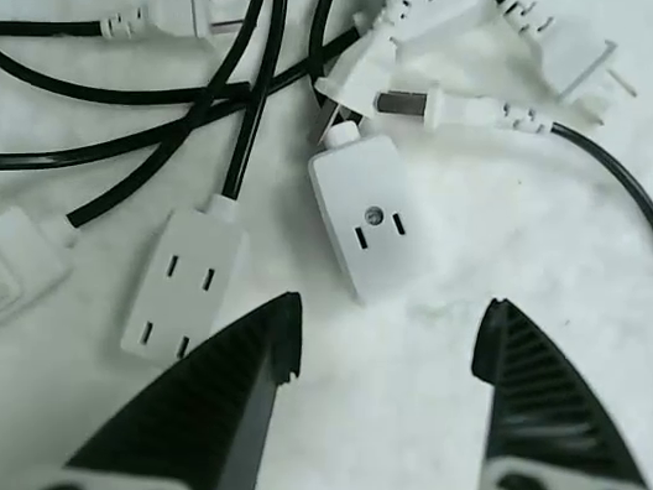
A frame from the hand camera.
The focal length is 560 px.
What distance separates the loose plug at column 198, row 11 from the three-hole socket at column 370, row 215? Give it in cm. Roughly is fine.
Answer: 10 centimetres
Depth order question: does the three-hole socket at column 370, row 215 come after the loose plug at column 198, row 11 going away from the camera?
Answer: no
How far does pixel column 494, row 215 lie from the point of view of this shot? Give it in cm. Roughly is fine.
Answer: 18 centimetres
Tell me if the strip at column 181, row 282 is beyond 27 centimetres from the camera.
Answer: no
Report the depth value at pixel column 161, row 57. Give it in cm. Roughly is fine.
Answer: 19 centimetres
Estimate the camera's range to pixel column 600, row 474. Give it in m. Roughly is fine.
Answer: 0.08 metres
